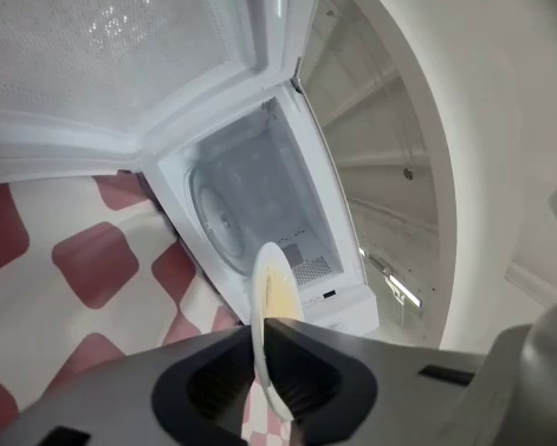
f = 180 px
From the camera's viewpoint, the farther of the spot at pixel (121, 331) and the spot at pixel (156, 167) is the spot at pixel (156, 167).
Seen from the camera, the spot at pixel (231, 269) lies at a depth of 286 mm.
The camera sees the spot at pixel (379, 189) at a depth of 3305 mm.
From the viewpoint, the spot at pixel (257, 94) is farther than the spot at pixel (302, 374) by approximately 111 mm.
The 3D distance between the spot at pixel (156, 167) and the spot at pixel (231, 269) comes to 195 mm.
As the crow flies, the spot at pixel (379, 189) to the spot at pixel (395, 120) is 1414 mm.
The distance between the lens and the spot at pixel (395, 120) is 2168 mm.
